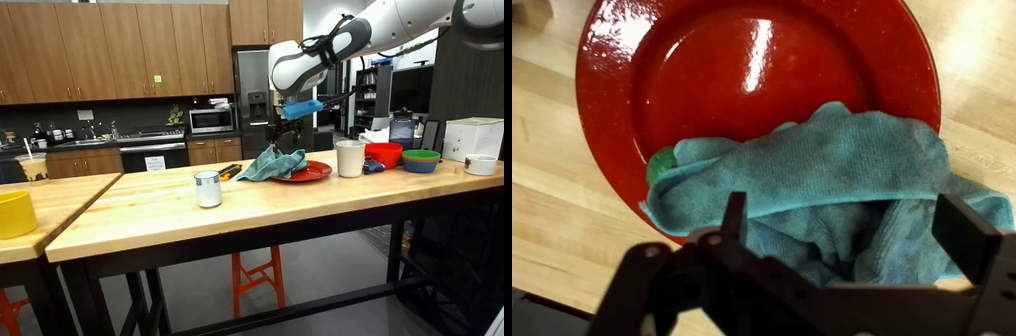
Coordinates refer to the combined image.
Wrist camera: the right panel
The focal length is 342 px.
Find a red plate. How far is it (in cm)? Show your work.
Position in the image: (755, 52)
Edges: (582, 121), (914, 21)
Apparent span = √((914 − 582)² + (121 − 21)²) = 347 px
True span ≈ 24.0 cm
Distance = focal length × true span ÷ apparent span = 342 × 24.0 ÷ 347 = 23.7 cm
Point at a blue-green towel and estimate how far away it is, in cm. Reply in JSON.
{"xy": [806, 164], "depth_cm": 20.8}
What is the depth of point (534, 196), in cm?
34.1
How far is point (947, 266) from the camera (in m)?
0.248
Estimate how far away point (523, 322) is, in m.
1.946
